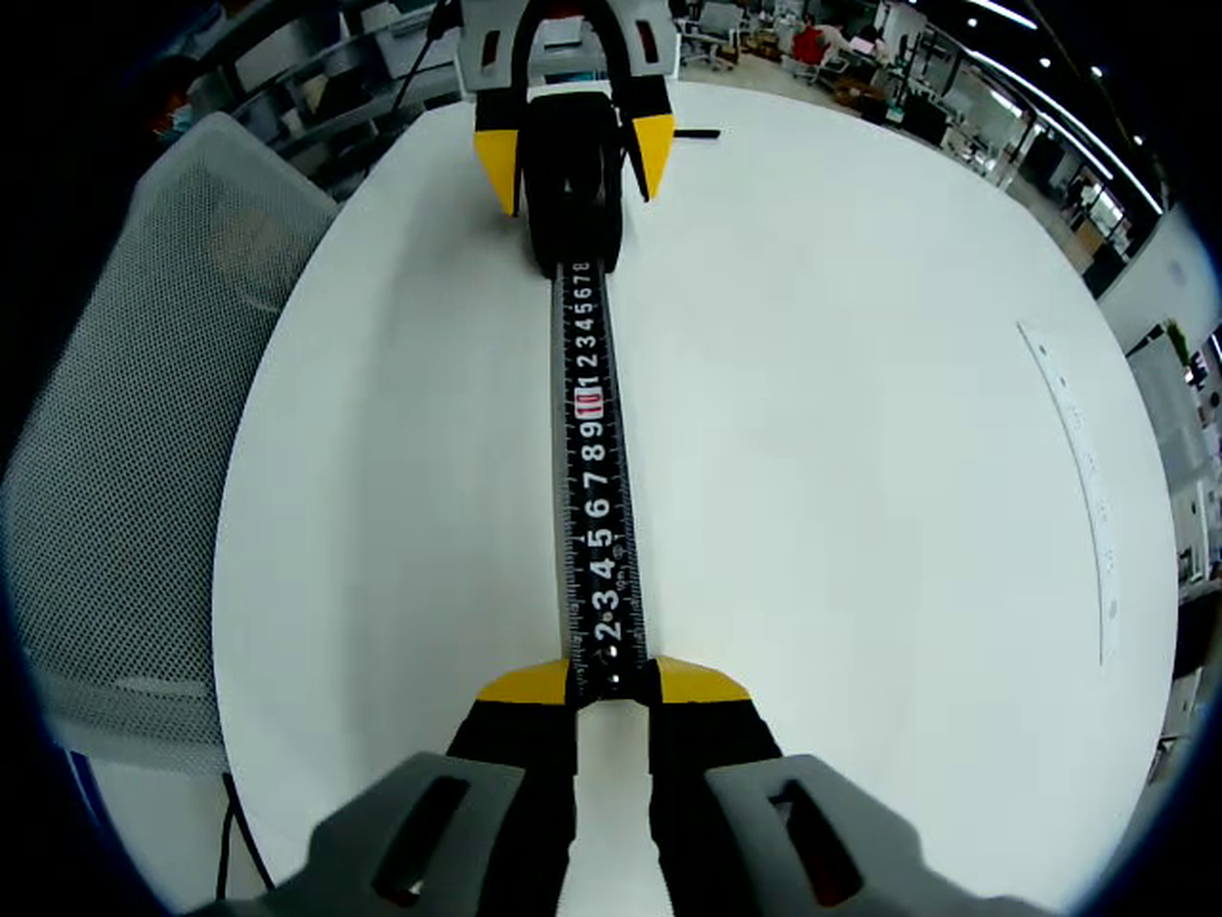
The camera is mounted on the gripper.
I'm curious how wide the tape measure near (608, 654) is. 2.2 centimetres
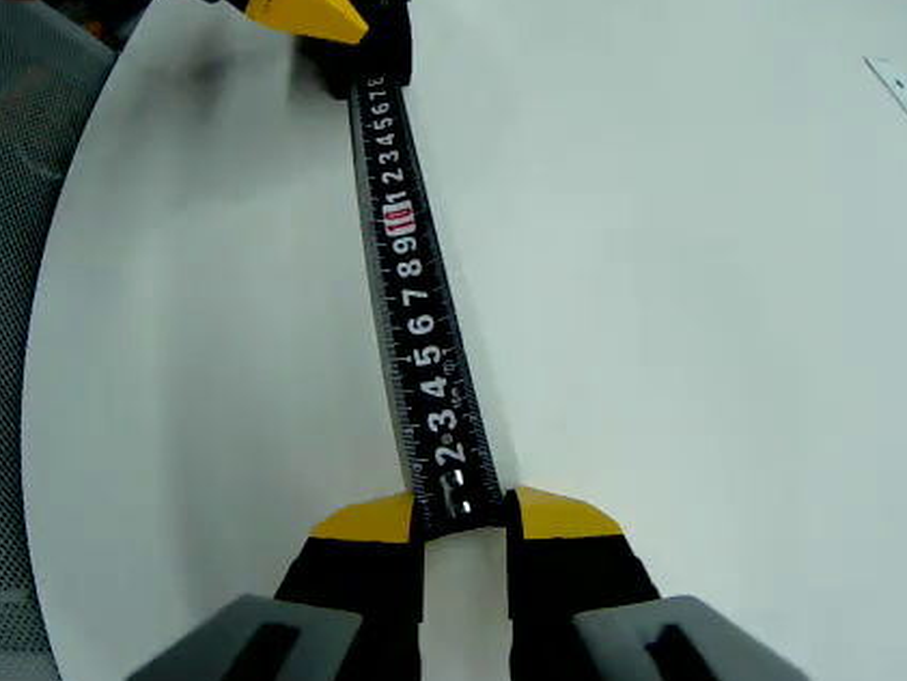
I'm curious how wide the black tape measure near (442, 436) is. 2.3 centimetres
